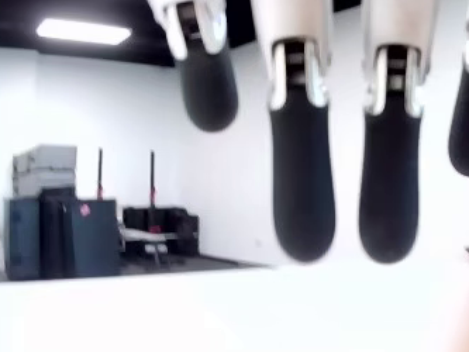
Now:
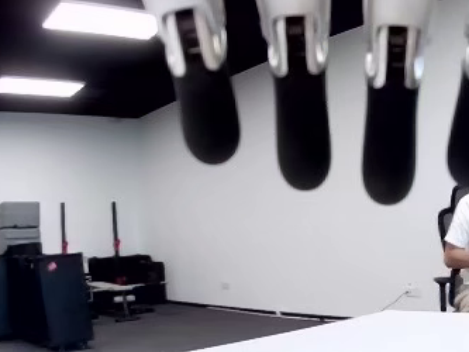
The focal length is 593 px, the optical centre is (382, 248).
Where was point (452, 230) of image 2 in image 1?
out of view
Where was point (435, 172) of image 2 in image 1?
out of view
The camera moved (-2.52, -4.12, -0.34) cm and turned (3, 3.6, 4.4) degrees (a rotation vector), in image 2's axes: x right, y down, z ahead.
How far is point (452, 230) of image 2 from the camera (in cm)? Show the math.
In image 1: out of view, so can't triangulate
Depth by eye ~ 272.7 cm
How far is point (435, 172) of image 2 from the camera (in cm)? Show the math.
In image 1: out of view, so can't triangulate
Depth by eye ~ 441.1 cm
